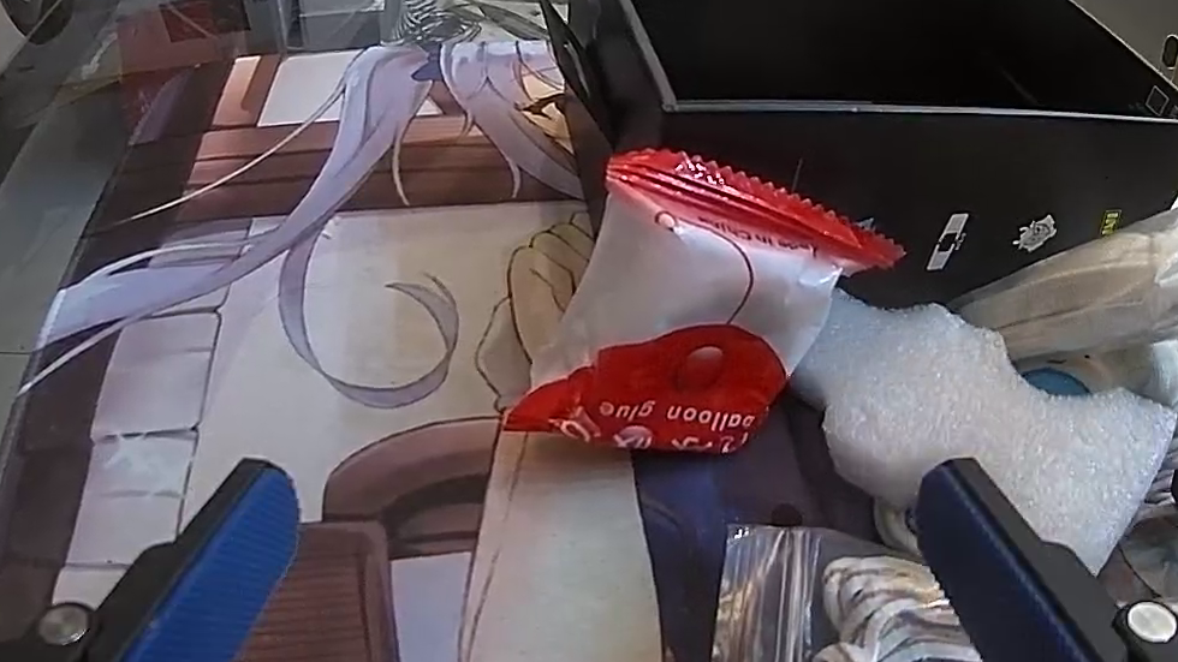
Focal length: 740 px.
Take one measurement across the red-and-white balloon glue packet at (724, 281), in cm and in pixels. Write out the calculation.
True size ≈ 5.8 cm
Opposite edges: (656, 449), (765, 183)
Apparent size = sqrt((765 - 656)^2 + (449 - 183)^2) = 287 px
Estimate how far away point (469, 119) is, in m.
0.255
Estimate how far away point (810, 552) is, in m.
0.140
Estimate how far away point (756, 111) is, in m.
0.134
